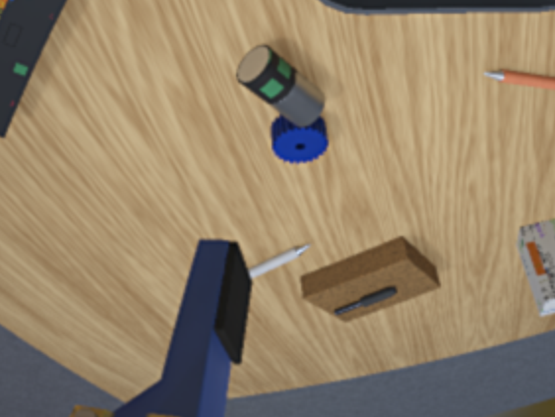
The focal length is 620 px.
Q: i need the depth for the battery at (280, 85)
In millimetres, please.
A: 336
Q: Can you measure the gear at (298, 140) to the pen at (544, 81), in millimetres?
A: 165
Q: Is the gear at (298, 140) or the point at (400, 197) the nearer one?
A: gear at (298, 140)
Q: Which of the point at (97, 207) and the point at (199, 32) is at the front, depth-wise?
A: point at (199, 32)
